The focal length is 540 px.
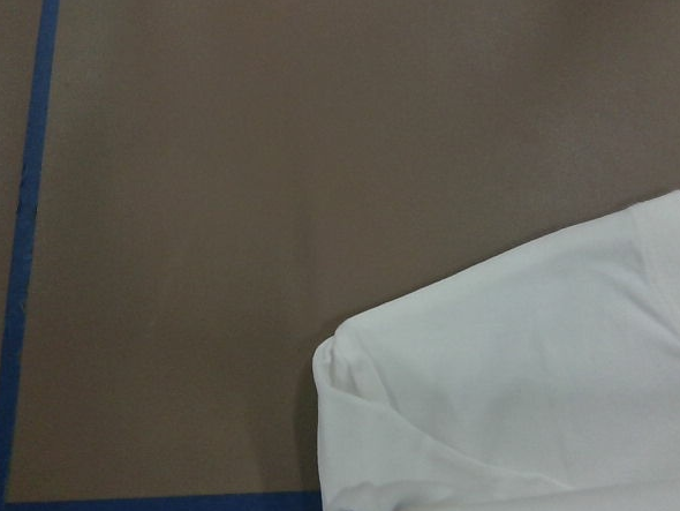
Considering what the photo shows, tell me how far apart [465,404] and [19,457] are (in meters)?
0.20

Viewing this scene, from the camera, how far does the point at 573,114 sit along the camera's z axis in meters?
0.28

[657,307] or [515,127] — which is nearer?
[657,307]

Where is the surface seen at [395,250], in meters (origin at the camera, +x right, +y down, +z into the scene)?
(0.027, -0.002, 0.261)

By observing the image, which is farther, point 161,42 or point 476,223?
point 161,42

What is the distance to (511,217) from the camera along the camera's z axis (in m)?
0.27

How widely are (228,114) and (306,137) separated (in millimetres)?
43

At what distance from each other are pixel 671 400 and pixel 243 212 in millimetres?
217

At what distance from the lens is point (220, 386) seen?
0.24 meters

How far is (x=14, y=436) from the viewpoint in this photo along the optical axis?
9.42 inches

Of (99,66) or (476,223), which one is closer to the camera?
(476,223)

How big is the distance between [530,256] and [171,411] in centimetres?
18.3

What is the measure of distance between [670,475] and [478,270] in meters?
0.12

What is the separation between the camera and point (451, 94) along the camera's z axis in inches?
11.16

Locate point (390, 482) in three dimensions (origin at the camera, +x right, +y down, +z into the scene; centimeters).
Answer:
(2.0, 9.2, 21.6)

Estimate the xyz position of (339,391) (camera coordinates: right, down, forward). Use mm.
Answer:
(0, 58, 227)

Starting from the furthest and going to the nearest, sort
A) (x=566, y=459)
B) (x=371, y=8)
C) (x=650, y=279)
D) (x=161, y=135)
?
(x=371, y=8) → (x=161, y=135) → (x=650, y=279) → (x=566, y=459)

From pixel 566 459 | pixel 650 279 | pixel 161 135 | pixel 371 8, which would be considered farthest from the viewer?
pixel 371 8

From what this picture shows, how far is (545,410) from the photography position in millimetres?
240

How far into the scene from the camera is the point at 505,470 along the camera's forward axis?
23.1cm

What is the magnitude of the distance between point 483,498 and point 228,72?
241mm

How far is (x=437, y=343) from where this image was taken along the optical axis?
0.24 metres

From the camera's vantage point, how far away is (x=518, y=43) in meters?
0.29
